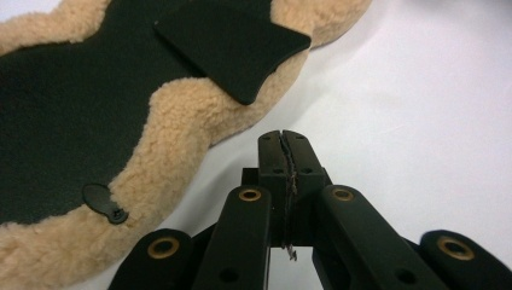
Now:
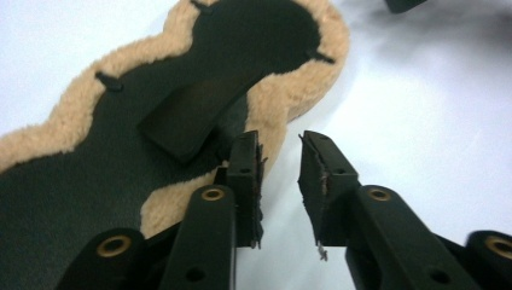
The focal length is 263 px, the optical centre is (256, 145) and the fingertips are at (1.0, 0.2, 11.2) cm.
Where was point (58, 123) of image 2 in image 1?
[67, 12]
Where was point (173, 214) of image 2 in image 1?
[185, 104]
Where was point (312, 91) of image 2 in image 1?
[340, 11]
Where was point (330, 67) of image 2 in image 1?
out of view
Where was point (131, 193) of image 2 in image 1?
[141, 84]
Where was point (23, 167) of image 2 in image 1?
[28, 51]
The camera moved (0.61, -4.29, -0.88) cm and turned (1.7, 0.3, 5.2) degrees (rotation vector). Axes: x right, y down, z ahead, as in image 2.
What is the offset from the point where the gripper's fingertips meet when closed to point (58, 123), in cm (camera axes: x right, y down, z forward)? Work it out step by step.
In image 1: (67, 12)
Lens distortion: small
Corrected for the turn = (67, 12) rotated by (-1.7, -0.3, -5.2) degrees = (57, 39)
Disparity in y = 39 - 123 = -84 px
Pixels from centre = 39 - 145 = -106 px
Depth = (focal length * move down - pixels from centre * move ahead) / disparity = (263 * (-4.29) - (-106) * (-0.88)) / (-84) = (-1128.27 - 93.28) / (-84) = -1221.55 / (-84) = 14.5 cm
Right of the camera = (x - centre x) * depth / focal length = (58 - 256) * 14.5 / 263 = -10.9 cm
Down from the camera = (y - centre y) * depth / focal length = (123 - 145) * 14.5 / 263 = -1.2 cm
From the fingertips = (right, down, depth) - fingertips = (-10.9, -1.2, 14.5) - (1.0, 0.2, 11.2) = (-11.9, -1.4, 3.3) cm
Between the fingers? no
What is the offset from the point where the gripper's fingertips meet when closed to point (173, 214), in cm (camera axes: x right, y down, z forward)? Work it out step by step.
In image 1: (185, 104)
Lens distortion: small
Corrected for the turn = (185, 104) rotated by (-1.7, -0.3, -5.2) degrees = (181, 119)
Disparity in y = 119 - 214 = -95 px
Pixels from centre = 119 - 145 = -26 px
Depth = (focal length * move down - pixels from centre * move ahead) / disparity = (263 * (-4.29) - (-26) * (-0.88)) / (-95) = (-1128.27 - 22.88) / (-95) = -1151.15 / (-95) = 12.1 cm
Right of the camera = (x - centre x) * depth / focal length = (173 - 256) * 12.1 / 263 = -3.8 cm
Down from the camera = (y - centre y) * depth / focal length = (214 - 145) * 12.1 / 263 = 3.2 cm
From the fingertips = (right, down, depth) - fingertips = (-3.8, 3.2, 12.1) - (1.0, 0.2, 11.2) = (-4.8, 3.0, 0.9) cm
Between the fingers? no
